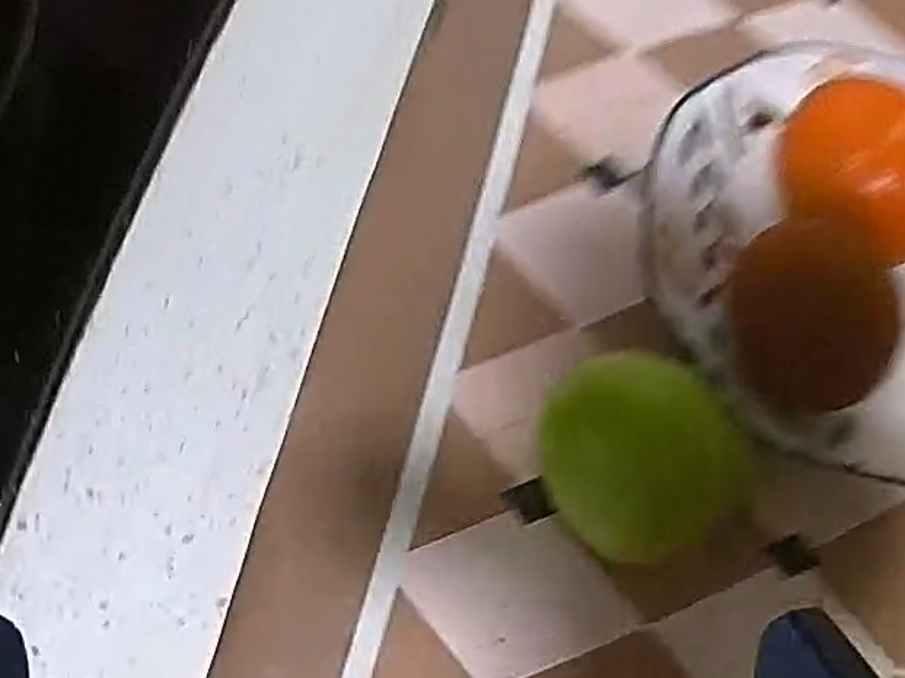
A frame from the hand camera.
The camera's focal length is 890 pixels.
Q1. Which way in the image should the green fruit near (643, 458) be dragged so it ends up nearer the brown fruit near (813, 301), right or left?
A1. right

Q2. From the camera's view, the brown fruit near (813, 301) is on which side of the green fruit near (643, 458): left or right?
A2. right

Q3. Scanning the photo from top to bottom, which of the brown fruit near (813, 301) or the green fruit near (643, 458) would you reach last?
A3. the green fruit

